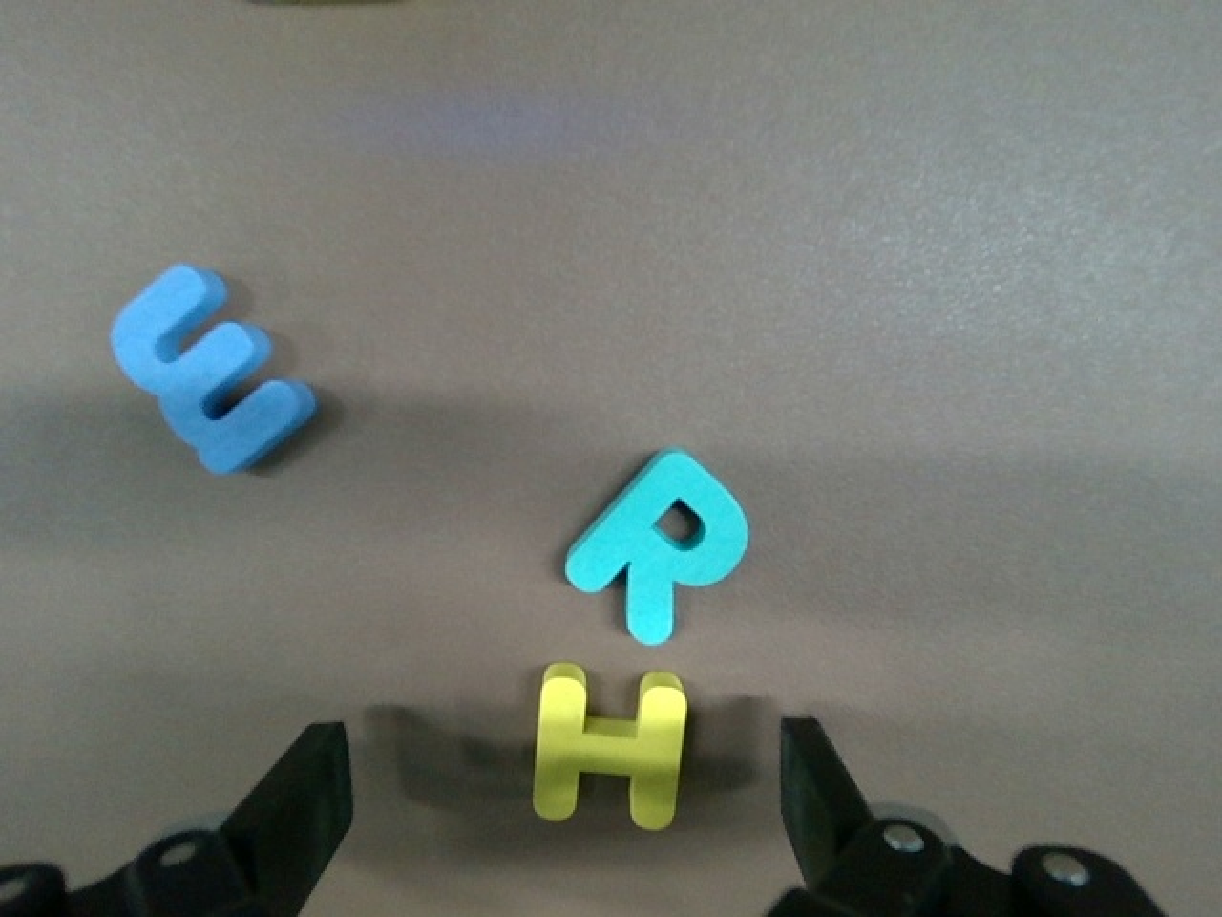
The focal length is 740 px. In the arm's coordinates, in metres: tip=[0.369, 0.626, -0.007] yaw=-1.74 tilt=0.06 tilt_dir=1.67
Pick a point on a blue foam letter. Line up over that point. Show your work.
Blue foam letter: pixel (625, 539)
Spot straight below the gripper: (566, 730)
Error right in the picture ≈ 0.014 m
Error up in the picture ≈ 0.046 m
Picture right, in the arm's axes = (cos(yaw), sin(yaw)) = (cos(-1.74), sin(-1.74)) = (-0.168, -0.986)
Picture up, in the arm's axes = (-sin(yaw), cos(yaw)) = (0.986, -0.168)
Move = error right × picture right + error up × picture up = 0.014 × (-0.168, -0.986) + 0.046 × (0.986, -0.168) = (0.043, -0.022) m
Target = tip + move = (0.369, 0.626) + (0.043, -0.022) = (0.412, 0.604) m
Distance to move = √(0.043² + (-0.022)²) = 0.048 m
Already lined up (within 0.02 m)? 0.048 ≥ 0.02, so no
